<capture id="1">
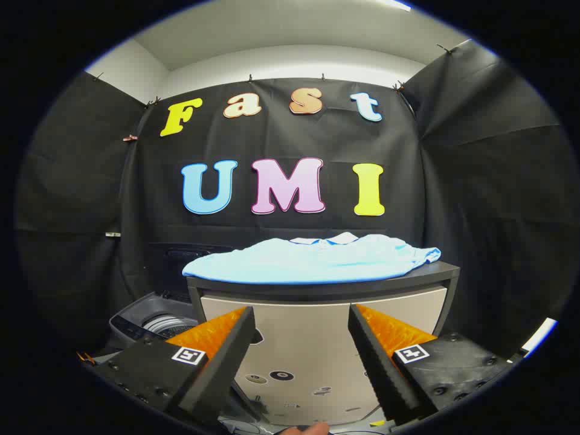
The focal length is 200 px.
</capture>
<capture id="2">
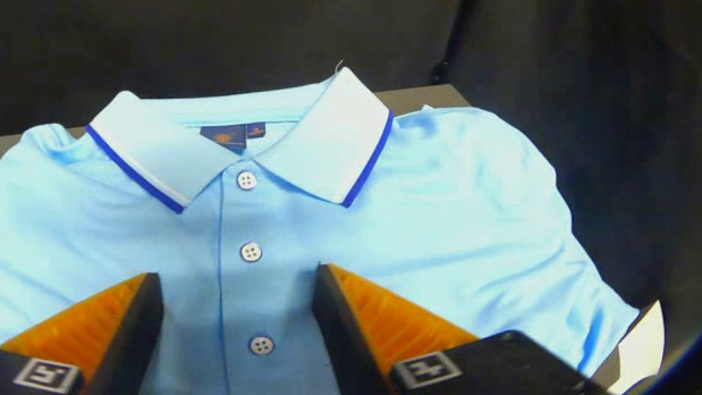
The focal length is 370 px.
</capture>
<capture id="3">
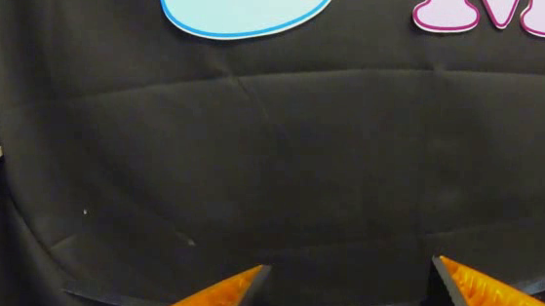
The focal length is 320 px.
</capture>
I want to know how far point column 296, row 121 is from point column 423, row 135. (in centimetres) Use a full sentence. The direct distance between point column 296, row 121 and point column 423, row 135 works out to 21.8 cm.
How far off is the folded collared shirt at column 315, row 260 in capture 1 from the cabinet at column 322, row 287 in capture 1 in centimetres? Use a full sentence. The actual distance between the cabinet at column 322, row 287 in capture 1 and the folded collared shirt at column 315, row 260 in capture 1 is close to 7.9 cm.
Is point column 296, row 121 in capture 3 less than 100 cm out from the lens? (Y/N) Y.
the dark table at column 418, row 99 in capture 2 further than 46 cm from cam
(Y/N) N.
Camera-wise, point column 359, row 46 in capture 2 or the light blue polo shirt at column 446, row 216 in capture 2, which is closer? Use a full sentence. Of point column 359, row 46 in capture 2 and the light blue polo shirt at column 446, row 216 in capture 2, the camera is closer to the light blue polo shirt at column 446, row 216 in capture 2.
